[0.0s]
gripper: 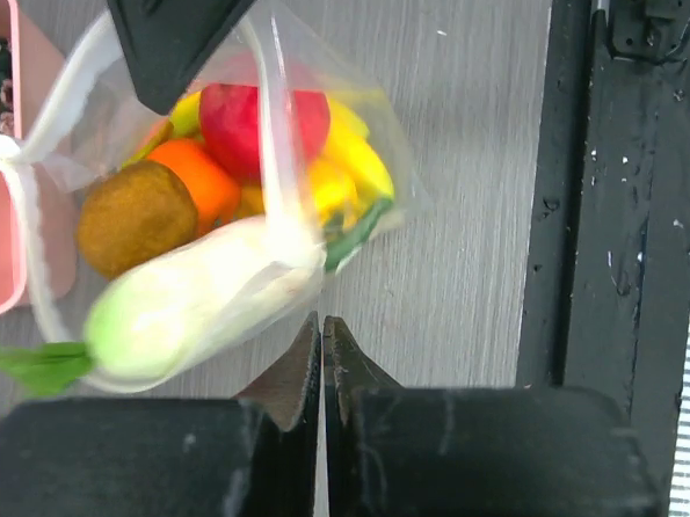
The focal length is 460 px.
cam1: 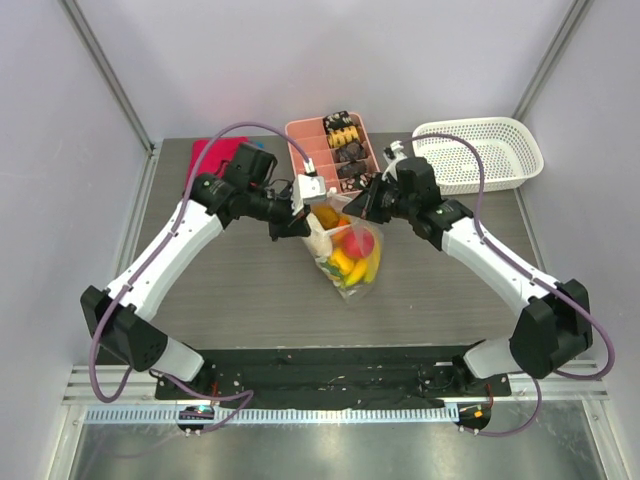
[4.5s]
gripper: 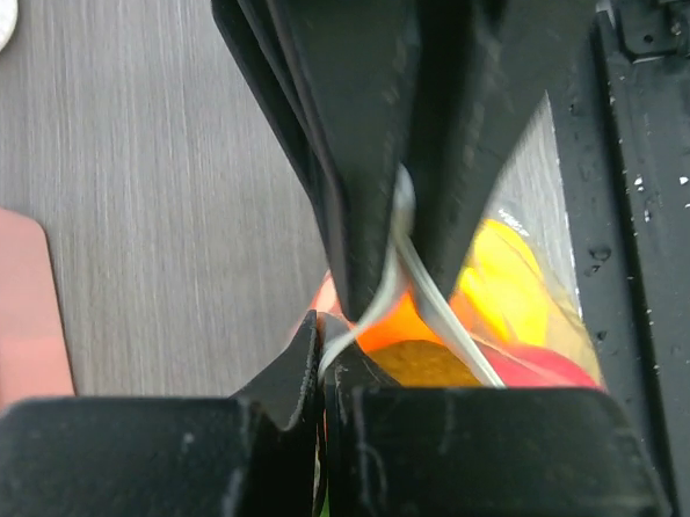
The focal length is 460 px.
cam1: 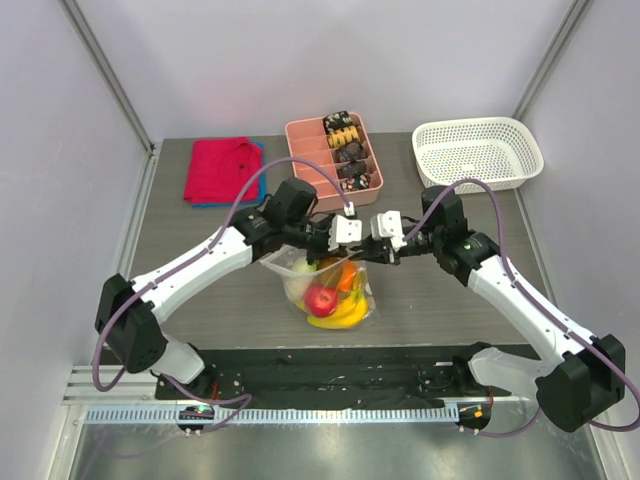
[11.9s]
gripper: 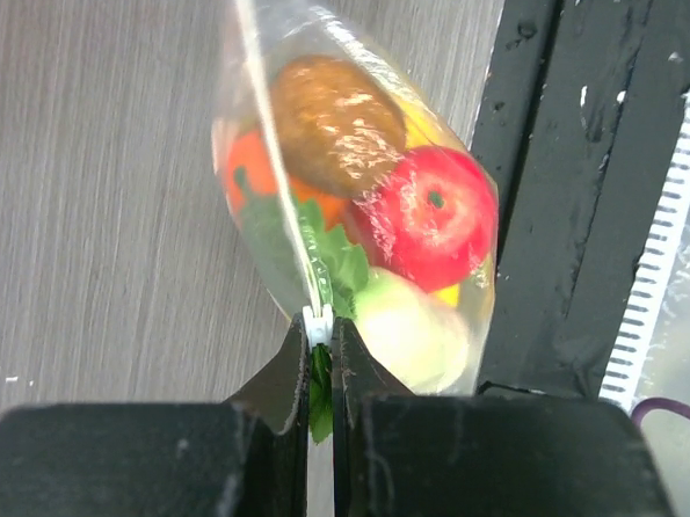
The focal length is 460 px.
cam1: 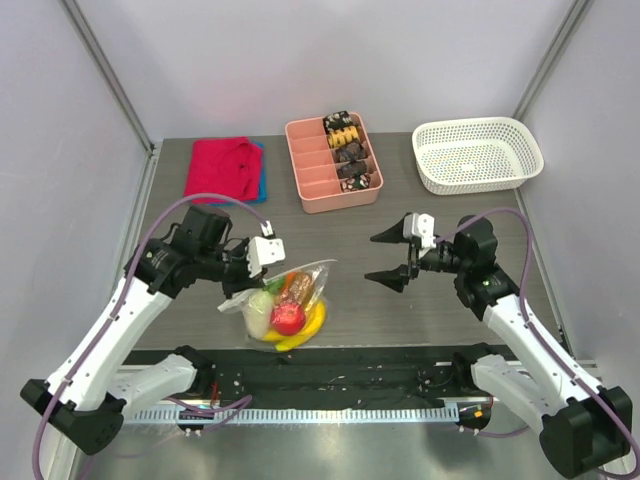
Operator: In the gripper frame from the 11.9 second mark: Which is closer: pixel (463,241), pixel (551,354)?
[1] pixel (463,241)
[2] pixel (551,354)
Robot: 1
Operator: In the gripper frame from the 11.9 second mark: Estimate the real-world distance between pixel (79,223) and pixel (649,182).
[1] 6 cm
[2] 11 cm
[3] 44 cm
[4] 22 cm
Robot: 3
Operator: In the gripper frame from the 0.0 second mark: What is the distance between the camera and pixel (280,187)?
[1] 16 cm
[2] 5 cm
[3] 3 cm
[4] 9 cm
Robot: 1
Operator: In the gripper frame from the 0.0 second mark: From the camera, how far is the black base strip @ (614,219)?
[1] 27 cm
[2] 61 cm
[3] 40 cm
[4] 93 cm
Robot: 3
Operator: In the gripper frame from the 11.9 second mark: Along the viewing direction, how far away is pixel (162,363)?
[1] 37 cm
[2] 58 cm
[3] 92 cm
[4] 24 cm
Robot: 1
